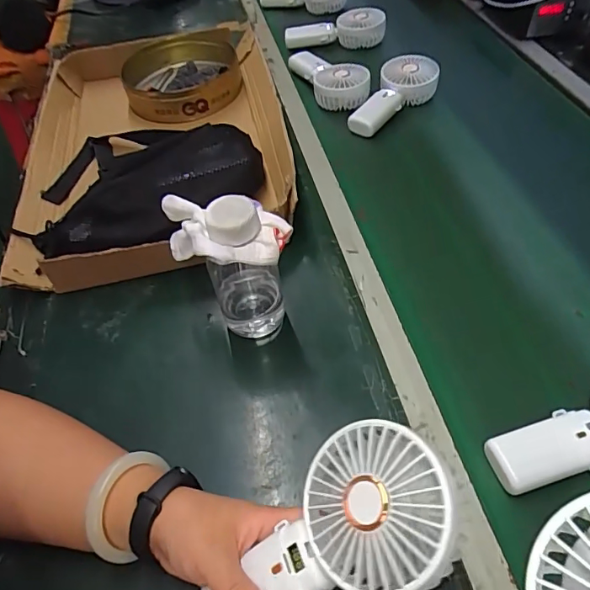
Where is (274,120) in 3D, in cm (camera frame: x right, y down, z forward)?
(-3.0, -25.9, 70.2)

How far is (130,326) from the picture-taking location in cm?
49.9

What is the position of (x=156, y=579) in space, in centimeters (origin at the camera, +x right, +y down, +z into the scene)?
(-10.5, 21.6, 35.2)

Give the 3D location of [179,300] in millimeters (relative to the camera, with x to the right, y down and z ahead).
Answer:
(-128, 7, 519)

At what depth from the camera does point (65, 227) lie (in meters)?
0.54

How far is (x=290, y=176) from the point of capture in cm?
55.1

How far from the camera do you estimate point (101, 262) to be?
49.6 centimetres

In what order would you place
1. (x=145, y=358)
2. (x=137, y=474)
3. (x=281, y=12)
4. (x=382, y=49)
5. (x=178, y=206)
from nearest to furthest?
(x=137, y=474)
(x=178, y=206)
(x=145, y=358)
(x=382, y=49)
(x=281, y=12)

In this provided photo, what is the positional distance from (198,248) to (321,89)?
447 millimetres

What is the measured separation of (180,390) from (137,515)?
14.2 cm

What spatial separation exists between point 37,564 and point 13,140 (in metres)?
1.35

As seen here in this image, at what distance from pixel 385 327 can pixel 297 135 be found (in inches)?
13.76

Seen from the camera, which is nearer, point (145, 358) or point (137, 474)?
point (137, 474)

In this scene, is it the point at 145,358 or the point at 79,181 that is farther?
the point at 79,181

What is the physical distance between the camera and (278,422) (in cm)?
42.8

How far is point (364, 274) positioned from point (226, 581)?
13.32 inches

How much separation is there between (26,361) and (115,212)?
187mm

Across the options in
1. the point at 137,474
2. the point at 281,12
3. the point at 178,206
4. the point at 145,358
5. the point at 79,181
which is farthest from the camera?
the point at 281,12

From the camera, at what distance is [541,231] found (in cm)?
59.2

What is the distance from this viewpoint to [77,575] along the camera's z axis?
1.200ft

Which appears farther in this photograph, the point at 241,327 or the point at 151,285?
the point at 151,285

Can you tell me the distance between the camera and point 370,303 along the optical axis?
507 mm

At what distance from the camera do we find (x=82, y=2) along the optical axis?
981mm
